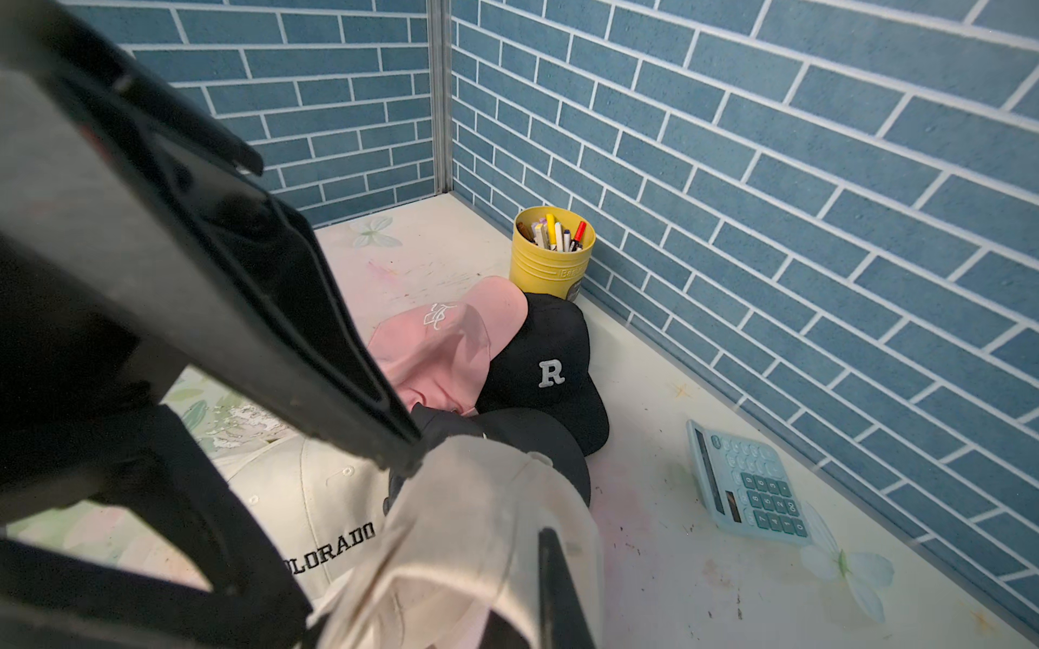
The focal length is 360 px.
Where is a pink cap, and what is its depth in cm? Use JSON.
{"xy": [434, 345], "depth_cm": 40.3}
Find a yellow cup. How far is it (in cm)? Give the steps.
Pixel: (543, 271)
Edges: (512, 244), (588, 259)
Size in the image = √((588 − 512)² + (259 − 244)²) = 77 px
Real size ≈ 10.7 cm
Distance from the camera = focal length × real size / size in the image = 360 × 10.7 / 77 = 50.0 cm
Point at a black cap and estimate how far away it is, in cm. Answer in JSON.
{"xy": [539, 377], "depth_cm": 45.2}
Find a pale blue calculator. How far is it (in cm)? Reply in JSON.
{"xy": [752, 503], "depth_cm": 43.8}
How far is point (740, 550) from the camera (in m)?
0.42
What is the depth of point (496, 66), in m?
0.66
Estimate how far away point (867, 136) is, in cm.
36.6
